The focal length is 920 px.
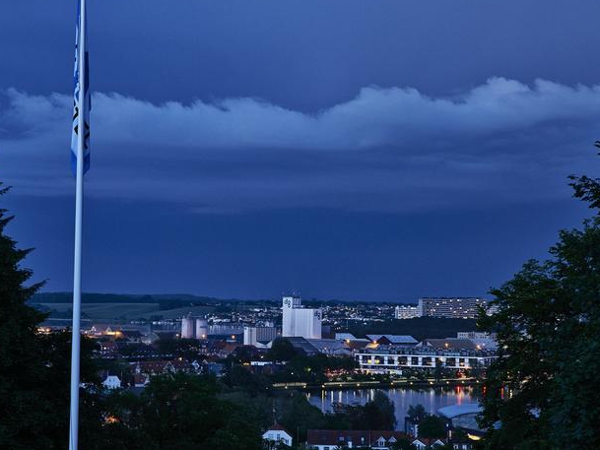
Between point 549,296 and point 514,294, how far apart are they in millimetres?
942

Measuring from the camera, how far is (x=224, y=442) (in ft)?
107

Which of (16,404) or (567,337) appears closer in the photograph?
(567,337)

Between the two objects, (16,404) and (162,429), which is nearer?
(16,404)

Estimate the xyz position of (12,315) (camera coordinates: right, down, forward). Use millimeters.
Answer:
(-8430, 2657, 26559)

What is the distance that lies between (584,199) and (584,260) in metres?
4.20

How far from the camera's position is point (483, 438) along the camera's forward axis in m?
22.8

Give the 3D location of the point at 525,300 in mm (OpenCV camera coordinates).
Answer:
(5328, 1796, 22028)

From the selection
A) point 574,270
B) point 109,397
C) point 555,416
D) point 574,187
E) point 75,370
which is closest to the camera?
point 75,370

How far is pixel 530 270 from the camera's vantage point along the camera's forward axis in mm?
22813

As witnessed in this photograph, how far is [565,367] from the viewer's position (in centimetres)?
1538

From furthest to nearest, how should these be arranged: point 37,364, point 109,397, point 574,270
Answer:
1. point 109,397
2. point 37,364
3. point 574,270

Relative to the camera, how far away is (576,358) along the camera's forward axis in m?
15.4

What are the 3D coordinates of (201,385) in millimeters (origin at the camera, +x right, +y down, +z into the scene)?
(-3803, 6197, 35292)

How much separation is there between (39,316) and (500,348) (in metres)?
13.7

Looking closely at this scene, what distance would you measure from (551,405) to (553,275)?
3.55 metres

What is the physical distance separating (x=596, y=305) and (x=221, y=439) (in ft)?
62.0

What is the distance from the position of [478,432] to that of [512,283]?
31.5 feet

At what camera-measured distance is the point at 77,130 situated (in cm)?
1206

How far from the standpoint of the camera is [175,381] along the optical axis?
35338mm

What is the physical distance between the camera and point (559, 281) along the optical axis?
22640 millimetres

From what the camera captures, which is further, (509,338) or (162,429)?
(162,429)

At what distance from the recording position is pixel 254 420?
37.4 metres
